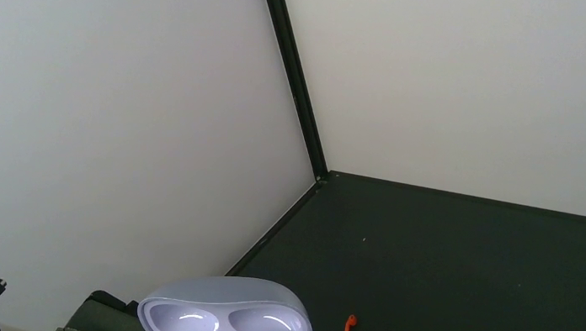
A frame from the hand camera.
Question: Say whether point (x=214, y=42) is located less than 100 centimeters from the camera that shot this.
Answer: Yes

Question: What is the depth value of point (x=316, y=270)? Reply in plain English.
Answer: That's 71 centimeters.

Question: Please verify whether the lens is less than 100 centimeters from point (x=48, y=45).
Answer: Yes

Question: I'm trying to figure out if point (x=442, y=25) or point (x=407, y=169) is closer to the camera. Which? Reply in plain English.
Answer: Going with point (x=442, y=25).

Question: What's the distance from my viewpoint to point (x=347, y=14)? Reply in plain English.
Answer: That's 73 centimeters.

Question: Is the gap between the camera and point (x=471, y=234) smaller than 37 centimeters?
Answer: No

Question: How far apart, point to point, are point (x=48, y=45) and point (x=316, y=270)? Reply in plain English.
Answer: About 58 centimeters, straight-line.

